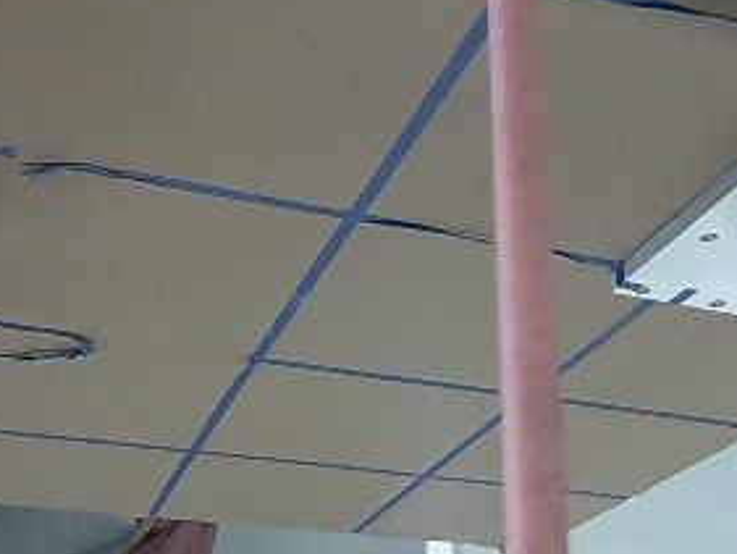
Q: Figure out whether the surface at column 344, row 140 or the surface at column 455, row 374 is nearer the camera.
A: The surface at column 344, row 140.
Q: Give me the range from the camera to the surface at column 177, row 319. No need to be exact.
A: 35 inches.
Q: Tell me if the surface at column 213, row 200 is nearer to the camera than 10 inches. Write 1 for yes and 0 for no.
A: 0
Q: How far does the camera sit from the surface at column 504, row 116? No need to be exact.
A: 6 inches.
